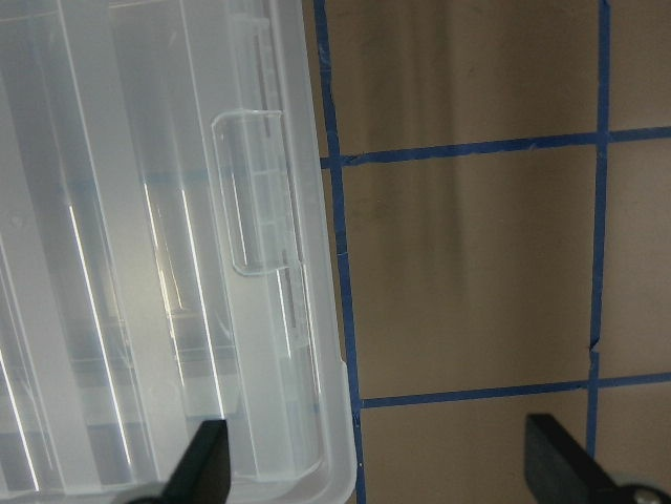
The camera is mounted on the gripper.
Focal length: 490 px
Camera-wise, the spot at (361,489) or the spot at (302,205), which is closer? The spot at (302,205).
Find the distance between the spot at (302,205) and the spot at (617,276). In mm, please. 347 mm.
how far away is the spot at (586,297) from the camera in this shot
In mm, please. 462 mm.
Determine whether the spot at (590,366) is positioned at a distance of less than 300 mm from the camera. Nope.
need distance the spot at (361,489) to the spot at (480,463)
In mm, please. 127 mm.
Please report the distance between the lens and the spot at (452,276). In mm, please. 457 mm.
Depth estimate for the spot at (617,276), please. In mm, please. 458 mm.
